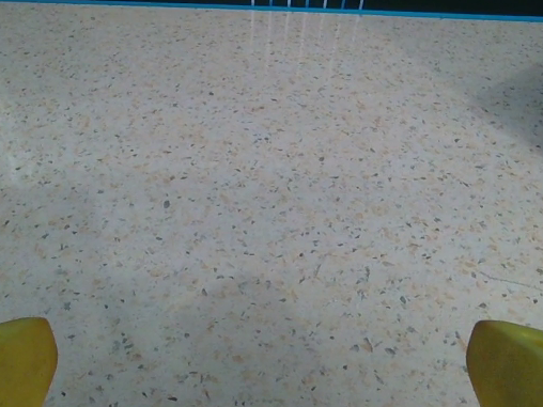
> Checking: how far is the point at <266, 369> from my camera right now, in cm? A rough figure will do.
17 centimetres.
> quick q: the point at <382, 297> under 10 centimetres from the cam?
Nope.
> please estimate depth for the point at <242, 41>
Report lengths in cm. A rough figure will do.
35 centimetres.
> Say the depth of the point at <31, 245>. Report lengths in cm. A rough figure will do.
20 centimetres.
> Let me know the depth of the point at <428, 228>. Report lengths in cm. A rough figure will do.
22 centimetres.
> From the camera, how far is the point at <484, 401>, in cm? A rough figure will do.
9 centimetres.
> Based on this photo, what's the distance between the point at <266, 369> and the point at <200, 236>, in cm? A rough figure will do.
7 centimetres.
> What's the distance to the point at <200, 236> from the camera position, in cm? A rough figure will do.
21 centimetres.
